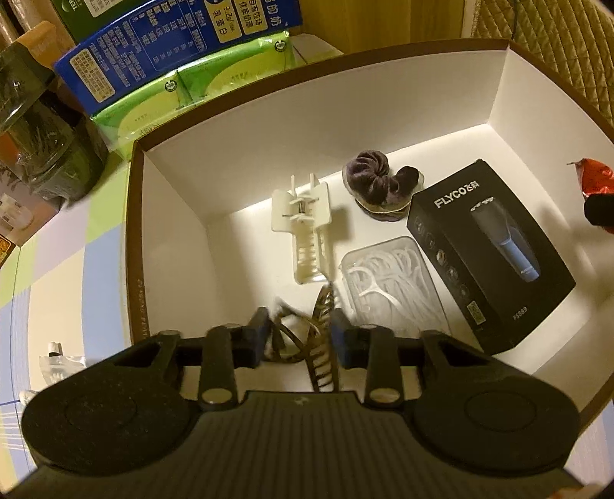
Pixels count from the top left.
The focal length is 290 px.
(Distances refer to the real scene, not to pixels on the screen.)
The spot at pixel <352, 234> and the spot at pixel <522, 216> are 5.3 inches apart.
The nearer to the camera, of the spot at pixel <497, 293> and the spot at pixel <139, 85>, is the spot at pixel <497, 293>.
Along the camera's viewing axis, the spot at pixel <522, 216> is 6.2 inches out.
